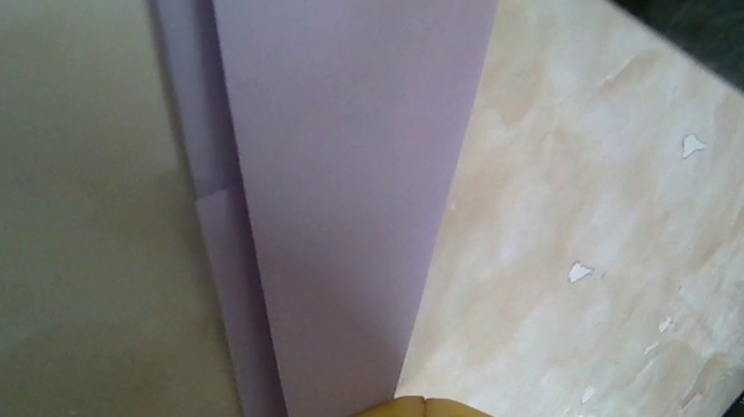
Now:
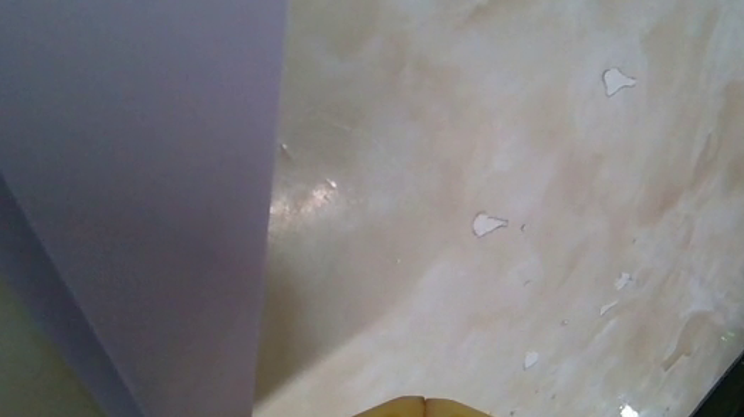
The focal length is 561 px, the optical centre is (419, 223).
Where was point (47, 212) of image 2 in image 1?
[282, 259]
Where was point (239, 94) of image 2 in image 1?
[432, 158]
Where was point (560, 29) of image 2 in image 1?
[660, 100]
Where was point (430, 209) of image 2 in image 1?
[543, 258]
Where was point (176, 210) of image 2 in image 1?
[369, 258]
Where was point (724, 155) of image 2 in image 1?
out of view
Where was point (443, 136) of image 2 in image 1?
[563, 194]
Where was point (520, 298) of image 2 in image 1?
[590, 339]
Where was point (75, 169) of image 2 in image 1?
[309, 222]
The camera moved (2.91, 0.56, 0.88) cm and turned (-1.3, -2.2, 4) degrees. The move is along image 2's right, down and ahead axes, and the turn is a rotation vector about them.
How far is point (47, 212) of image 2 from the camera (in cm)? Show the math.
Match in image 1: (282, 259)
Lens distortion: small
Without the rotation = (282, 259) rotated by (1.3, 2.2, -4) degrees = (307, 255)
Parallax in x = 307 - 47 = 260 px
Pixels from centre = 307 - 419 = -112 px
Depth = (focal length * move right - pixels from centre * move ahead) / parallax = (561 * 2.91 - (-112) * 0.88) / 260 = (1632.51 - (-98.56)) / 260 = 1731.07 / 260 = 6.7 cm
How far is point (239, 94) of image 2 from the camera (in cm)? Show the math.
Match in image 1: (432, 158)
Lens distortion: small
Without the rotation = (432, 158) rotated by (1.3, 2.2, -4) degrees = (449, 143)
Parallax in x = 449 - 239 = 210 px
Pixels from centre = 449 - 419 = 30 px
Depth = (focal length * move right - pixels from centre * move ahead) / parallax = (561 * 2.91 - 30 * 0.88) / 210 = (1632.51 - 26.4) / 210 = 1606.11 / 210 = 7.6 cm
